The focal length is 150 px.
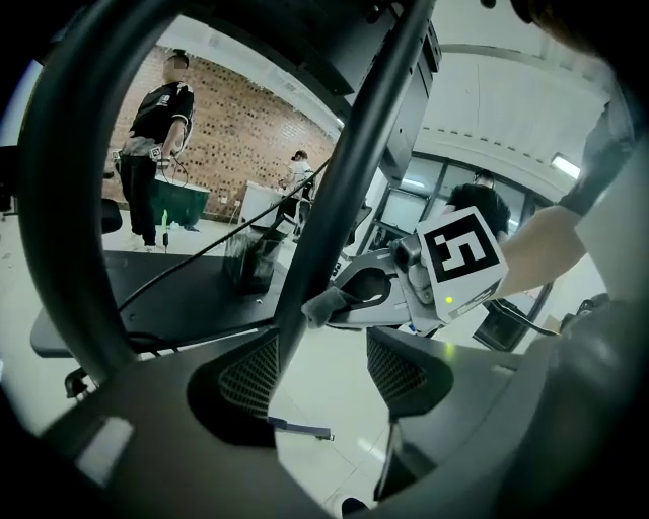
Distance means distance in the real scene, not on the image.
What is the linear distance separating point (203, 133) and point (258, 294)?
2823 millimetres

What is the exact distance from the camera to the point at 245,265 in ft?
0.772

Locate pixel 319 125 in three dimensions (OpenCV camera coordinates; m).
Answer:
(-0.074, -2.777, 2.657)

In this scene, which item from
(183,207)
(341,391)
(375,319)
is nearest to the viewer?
(375,319)

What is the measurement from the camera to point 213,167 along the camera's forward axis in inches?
75.17

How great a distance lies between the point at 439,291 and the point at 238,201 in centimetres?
300.6

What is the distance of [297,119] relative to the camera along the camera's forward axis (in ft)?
7.680

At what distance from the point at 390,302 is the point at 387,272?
0.035m

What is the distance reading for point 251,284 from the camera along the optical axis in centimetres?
25.0

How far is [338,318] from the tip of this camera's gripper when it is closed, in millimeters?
57

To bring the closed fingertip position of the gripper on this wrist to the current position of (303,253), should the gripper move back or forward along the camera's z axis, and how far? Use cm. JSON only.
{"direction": "forward", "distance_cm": 5.2}

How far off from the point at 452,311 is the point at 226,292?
298 millimetres

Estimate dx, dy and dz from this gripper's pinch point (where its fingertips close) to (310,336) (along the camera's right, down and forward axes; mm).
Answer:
(-99, 520, 918)

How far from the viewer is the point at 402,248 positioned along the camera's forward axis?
14.6 centimetres

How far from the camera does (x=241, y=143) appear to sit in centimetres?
200.6

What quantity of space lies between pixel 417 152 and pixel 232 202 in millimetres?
3712

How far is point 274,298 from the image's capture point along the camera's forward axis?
0.884ft

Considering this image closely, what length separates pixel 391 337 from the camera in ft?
0.231

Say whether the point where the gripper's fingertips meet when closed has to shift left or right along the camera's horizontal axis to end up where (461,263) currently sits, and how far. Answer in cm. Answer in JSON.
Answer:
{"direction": "right", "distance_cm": 10.3}

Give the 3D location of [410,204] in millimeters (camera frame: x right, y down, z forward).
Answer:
(1729, -1044, 2740)

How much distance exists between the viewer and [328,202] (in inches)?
5.75

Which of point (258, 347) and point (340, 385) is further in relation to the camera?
point (340, 385)

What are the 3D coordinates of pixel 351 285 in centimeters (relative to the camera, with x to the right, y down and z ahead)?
(3.6, 3.7, 19.4)

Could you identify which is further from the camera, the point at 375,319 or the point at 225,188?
the point at 225,188

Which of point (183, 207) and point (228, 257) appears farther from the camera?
point (183, 207)

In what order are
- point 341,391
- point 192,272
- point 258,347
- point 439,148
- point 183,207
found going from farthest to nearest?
point 439,148 → point 183,207 → point 341,391 → point 192,272 → point 258,347

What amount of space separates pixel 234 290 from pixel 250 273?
0.046 meters
